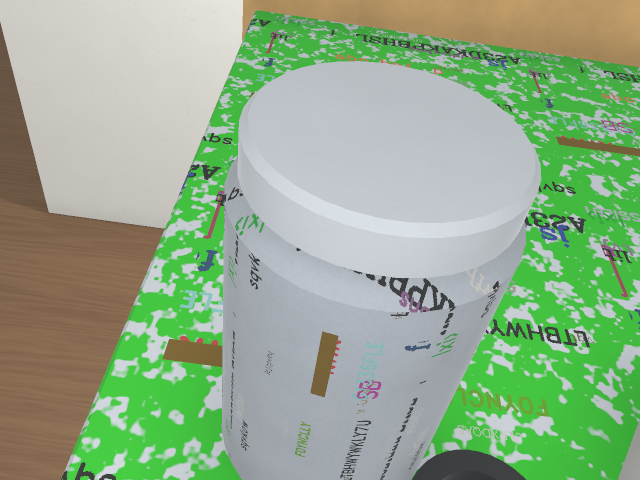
Measured point to point, the spot at pixel x=578, y=268 and the jar seen at x=362, y=264 are 23.0 centimeters apart.
Measured point to point, the spot at pixel x=351, y=224 and the spot at pixel x=258, y=134 are 3.1 centimeters apart.
Measured point to point, the spot at pixel x=299, y=242 and the spot at pixel x=471, y=291 are 3.8 centimeters apart.
Measured point to point, the spot at pixel x=293, y=98 and the spot at pixel x=317, y=477 are 10.8 centimeters apart.
Measured from the camera, the jar seen at x=362, y=264 is 11.5 centimeters away.
